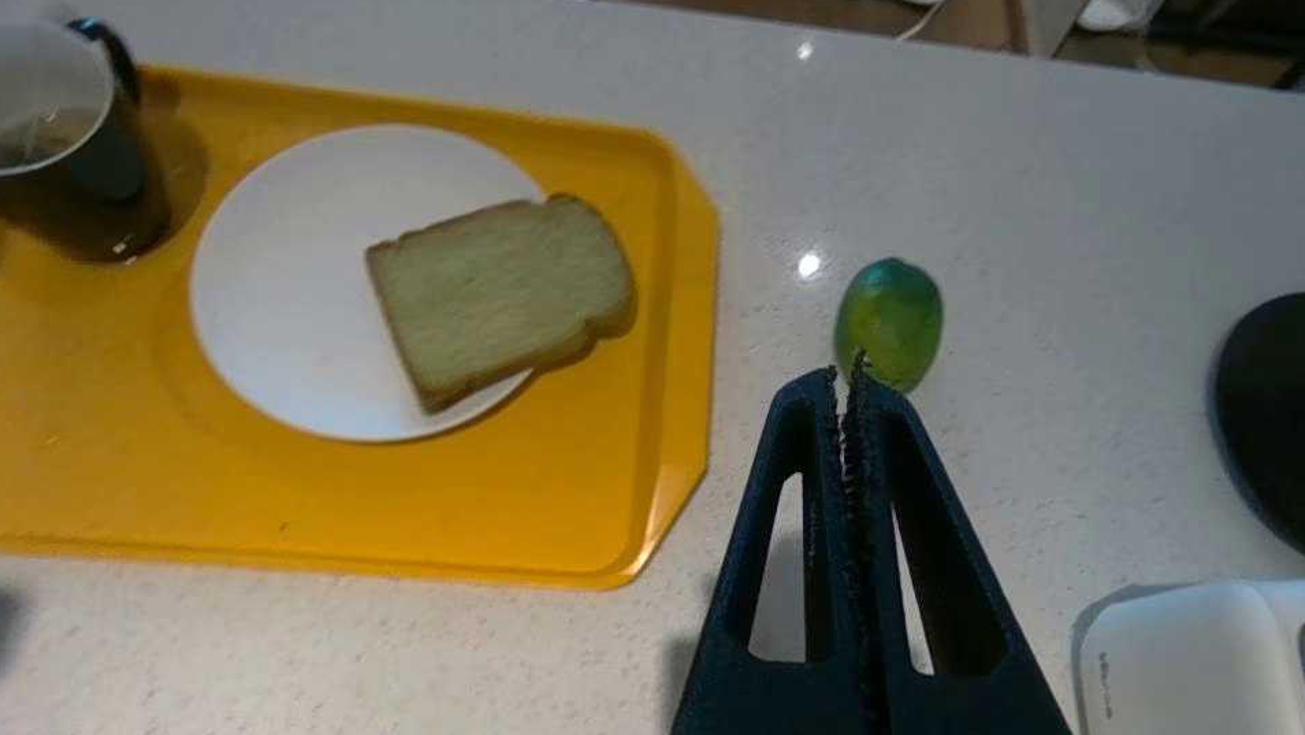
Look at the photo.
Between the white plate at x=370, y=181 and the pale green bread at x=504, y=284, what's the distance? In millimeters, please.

Somewhere around 116 millimeters.

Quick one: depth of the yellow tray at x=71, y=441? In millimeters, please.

450 millimeters from the camera.

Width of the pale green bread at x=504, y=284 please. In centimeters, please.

roughly 13.1 centimeters

